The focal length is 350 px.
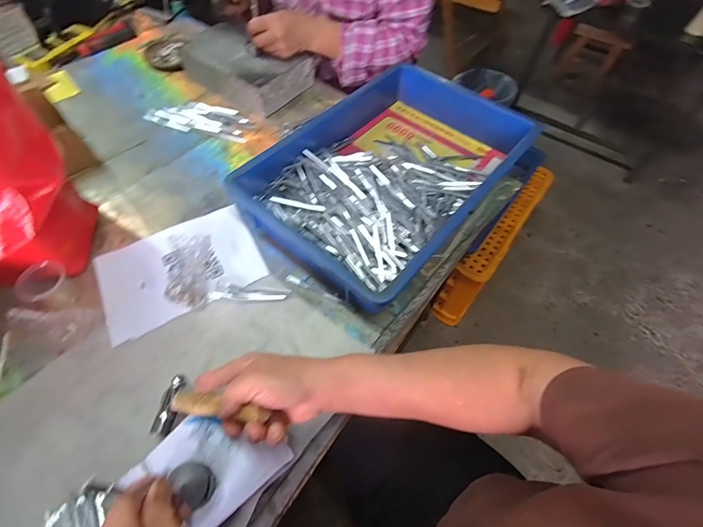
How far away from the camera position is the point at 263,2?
75.0 centimetres

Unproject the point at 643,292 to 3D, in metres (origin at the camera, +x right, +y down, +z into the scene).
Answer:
(0.870, 0.088, 1.077)

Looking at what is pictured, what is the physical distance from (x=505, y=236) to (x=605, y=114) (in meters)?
1.172

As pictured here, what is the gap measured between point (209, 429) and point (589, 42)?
201.5cm

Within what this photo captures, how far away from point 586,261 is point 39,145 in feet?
4.419

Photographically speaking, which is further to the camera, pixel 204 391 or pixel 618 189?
pixel 618 189

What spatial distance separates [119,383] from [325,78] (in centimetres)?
73.5

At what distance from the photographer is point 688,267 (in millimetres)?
1112

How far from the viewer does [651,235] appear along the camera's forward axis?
1178 millimetres

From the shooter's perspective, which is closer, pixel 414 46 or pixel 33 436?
pixel 33 436

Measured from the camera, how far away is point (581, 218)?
120.2 centimetres

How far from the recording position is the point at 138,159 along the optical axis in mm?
591

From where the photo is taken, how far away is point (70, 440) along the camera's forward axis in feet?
1.196

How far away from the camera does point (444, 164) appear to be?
0.599 metres

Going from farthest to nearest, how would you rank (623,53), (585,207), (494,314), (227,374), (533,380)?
(623,53) > (585,207) > (494,314) > (227,374) > (533,380)

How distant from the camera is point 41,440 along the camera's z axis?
36.6 centimetres

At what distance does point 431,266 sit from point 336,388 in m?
0.268

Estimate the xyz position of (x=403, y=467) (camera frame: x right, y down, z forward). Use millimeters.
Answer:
(71, 282, 490)

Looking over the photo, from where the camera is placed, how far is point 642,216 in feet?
4.152

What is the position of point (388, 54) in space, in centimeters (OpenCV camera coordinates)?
(7.3, -41.7, 69.8)

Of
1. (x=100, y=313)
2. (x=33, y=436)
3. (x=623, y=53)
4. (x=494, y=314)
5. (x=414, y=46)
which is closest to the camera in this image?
(x=33, y=436)

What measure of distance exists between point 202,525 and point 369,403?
0.183 metres

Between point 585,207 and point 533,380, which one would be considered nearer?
point 533,380
